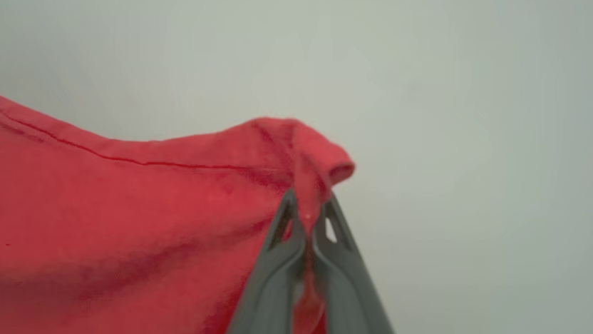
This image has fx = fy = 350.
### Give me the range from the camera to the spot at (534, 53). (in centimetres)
roughly 29.9 cm

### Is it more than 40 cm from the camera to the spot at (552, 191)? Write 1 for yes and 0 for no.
0

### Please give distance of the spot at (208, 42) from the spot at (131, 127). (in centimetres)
roughly 12.1 cm

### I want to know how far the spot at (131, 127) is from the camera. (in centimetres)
roughly 35.9 cm

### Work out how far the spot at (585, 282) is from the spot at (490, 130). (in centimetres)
roughly 18.3 cm

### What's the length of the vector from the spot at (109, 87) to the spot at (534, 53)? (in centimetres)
roughly 40.2 cm

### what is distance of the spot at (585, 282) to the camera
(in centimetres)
roughly 31.6 cm

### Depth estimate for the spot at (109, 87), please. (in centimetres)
roughly 35.3 cm

